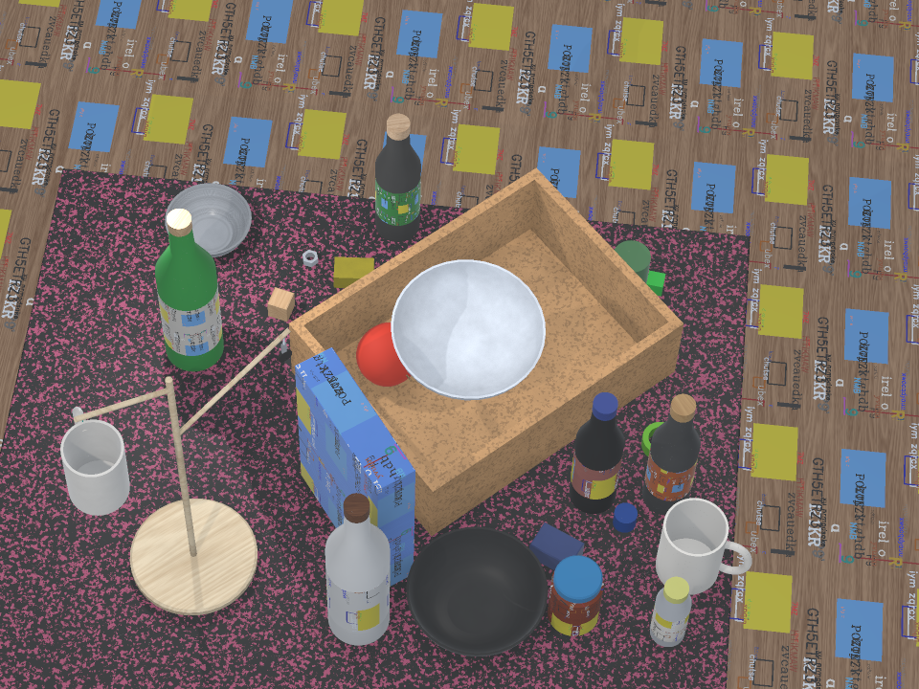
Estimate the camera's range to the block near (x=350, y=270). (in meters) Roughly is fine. 3.4 meters
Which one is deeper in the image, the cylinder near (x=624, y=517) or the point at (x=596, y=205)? the point at (x=596, y=205)
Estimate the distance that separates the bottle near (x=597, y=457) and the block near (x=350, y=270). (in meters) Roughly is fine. 0.5 meters
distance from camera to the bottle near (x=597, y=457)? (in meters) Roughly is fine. 3.2 meters
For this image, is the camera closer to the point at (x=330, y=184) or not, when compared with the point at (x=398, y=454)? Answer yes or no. no
